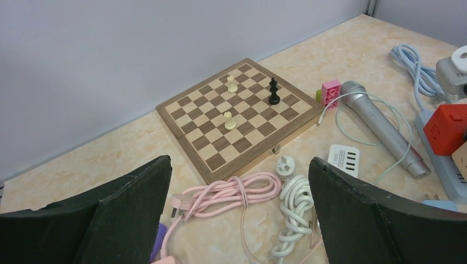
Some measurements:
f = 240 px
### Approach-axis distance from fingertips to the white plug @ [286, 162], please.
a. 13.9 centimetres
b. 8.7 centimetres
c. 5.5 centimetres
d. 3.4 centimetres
a. 13.9 centimetres

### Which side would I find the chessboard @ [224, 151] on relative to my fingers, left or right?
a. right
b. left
b. left

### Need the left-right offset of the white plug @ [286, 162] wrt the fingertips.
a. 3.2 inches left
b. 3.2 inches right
b. 3.2 inches right

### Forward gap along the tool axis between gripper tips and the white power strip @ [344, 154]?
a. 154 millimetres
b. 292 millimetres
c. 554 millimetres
a. 154 millimetres

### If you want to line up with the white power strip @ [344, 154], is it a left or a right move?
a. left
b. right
b. right

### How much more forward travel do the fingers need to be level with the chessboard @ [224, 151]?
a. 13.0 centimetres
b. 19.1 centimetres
b. 19.1 centimetres

